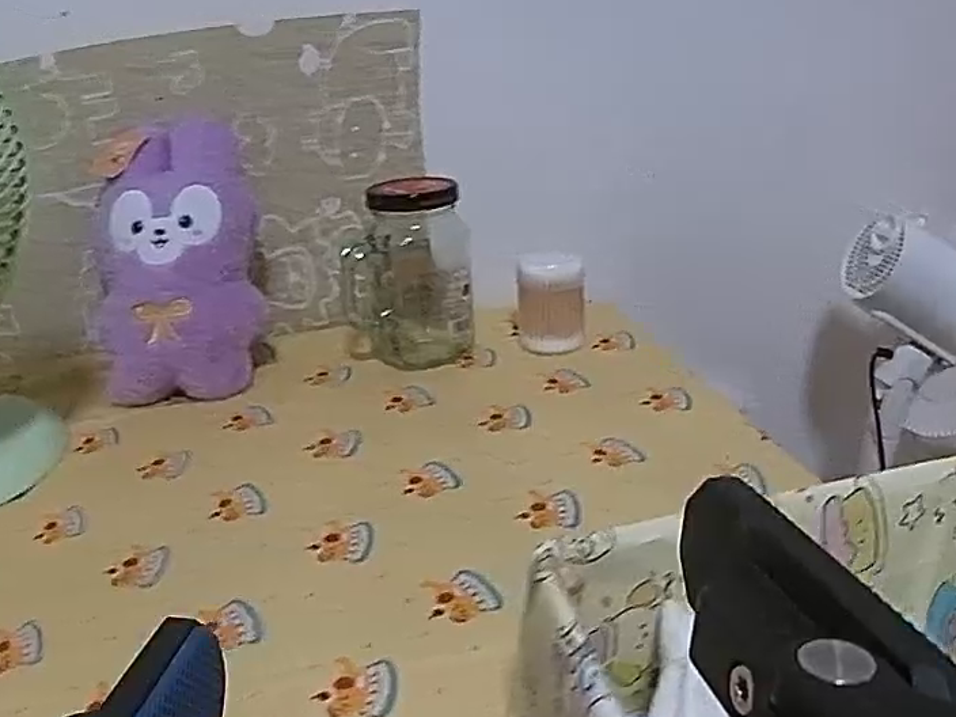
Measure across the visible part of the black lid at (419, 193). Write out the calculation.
Actual size ≈ 7.1 cm
Edges: (365, 199), (458, 189)
Size in pixels = sqrt((458 - 365)^2 + (199 - 189)^2) = 94 px
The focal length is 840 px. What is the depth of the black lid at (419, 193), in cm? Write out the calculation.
Distance = focal length * actual size / size in pixels = 840 * 7.1 / 94 = 63.4 cm
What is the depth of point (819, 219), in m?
0.861
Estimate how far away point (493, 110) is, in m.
0.715
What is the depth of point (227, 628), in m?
0.384
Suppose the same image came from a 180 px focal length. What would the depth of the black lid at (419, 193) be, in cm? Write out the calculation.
Distance = focal length * actual size / size in pixels = 180 * 7.1 / 94 = 13.6 cm
